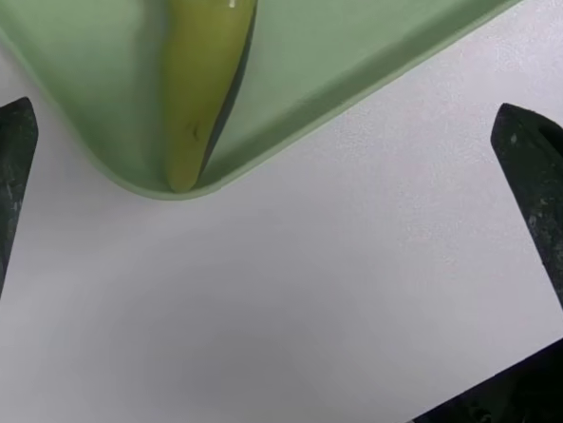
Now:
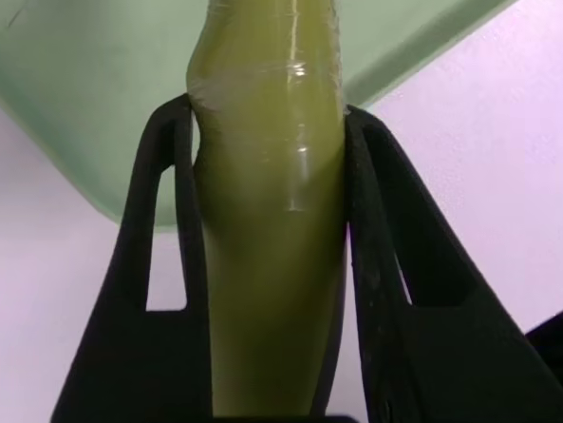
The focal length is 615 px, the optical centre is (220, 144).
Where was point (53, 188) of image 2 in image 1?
[51, 143]
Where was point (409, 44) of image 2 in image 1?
[442, 17]
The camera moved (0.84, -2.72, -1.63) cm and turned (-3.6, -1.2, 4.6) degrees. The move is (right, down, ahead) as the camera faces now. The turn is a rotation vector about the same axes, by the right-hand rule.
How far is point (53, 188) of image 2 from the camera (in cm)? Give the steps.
Same point in image 1: (51, 143)
Lens distortion: small
Without the rotation = (51, 143) rotated by (3.6, 1.2, -4.6) degrees = (63, 117)
Shift in y = 117 - 188 = -71 px
Pixels from centre = 117 - 144 = -27 px
Depth = (focal length · move down - pixels from centre · move ahead) / shift = (615 · (-2.72) - (-27) · (-1.63)) / (-71) = (-1672.8 - 44.01) / (-71) = -1716.81 / (-71) = 24.2 cm
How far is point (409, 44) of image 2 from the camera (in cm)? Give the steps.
Same point in image 1: (442, 17)
Lens distortion: small
Without the rotation = (442, 17) rotated by (3.6, 1.2, -4.6) degrees = (448, -43)
Shift in y = -43 - 44 = -87 px
Pixels from centre = -43 - 144 = -187 px
Depth = (focal length · move down - pixels from centre · move ahead) / shift = (615 · (-2.72) - (-187) · (-1.63)) / (-87) = (-1672.8 - 304.81) / (-87) = -1977.61 / (-87) = 22.7 cm
